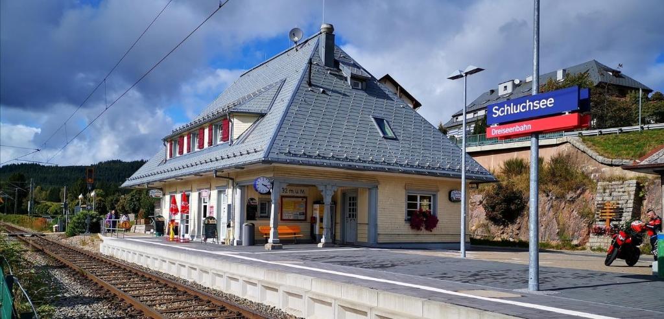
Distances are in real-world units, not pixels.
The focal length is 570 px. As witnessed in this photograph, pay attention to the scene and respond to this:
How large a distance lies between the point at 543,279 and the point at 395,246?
11.3 m

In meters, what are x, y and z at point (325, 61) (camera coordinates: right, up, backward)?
(-0.32, 4.57, -26.56)

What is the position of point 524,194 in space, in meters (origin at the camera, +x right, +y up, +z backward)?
(12.71, -2.29, -37.34)

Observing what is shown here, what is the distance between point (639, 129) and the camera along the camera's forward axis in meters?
38.1

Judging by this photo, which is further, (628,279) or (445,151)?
(445,151)

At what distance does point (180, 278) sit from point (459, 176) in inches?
514

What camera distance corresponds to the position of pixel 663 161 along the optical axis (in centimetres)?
1255

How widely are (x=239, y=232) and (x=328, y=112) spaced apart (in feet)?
20.2

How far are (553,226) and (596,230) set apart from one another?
426 cm

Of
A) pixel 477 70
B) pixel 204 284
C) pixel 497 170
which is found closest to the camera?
pixel 204 284

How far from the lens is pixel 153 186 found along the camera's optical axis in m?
33.4

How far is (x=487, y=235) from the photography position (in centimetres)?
3803

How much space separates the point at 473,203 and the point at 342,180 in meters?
21.3

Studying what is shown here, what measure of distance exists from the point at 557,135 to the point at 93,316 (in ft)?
119

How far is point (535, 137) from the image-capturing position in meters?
10.2

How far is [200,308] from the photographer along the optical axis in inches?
432

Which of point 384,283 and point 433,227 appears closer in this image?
point 384,283

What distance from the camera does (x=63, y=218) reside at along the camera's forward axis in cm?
4706

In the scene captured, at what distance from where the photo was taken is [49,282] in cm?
1484

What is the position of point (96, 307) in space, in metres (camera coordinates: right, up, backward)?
(-4.76, -3.00, -11.47)

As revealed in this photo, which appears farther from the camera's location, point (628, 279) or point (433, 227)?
point (433, 227)

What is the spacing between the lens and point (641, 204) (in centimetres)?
2931

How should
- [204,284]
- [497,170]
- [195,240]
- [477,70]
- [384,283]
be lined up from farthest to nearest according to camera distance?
[497,170], [195,240], [477,70], [204,284], [384,283]
